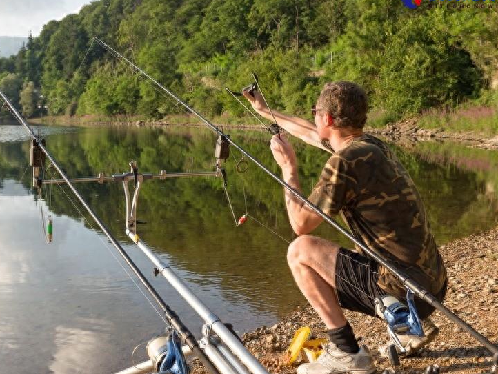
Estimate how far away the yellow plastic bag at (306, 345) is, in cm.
437.1
